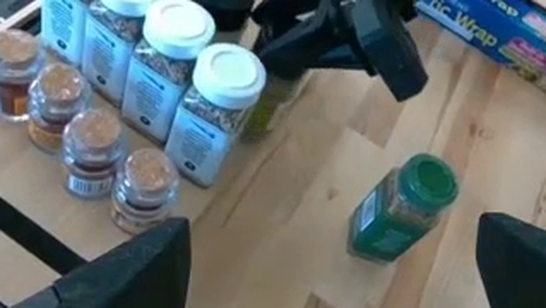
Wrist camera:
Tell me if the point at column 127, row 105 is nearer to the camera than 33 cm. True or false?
false
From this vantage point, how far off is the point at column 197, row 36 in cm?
35.1 cm
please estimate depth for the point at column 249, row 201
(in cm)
48.2 cm
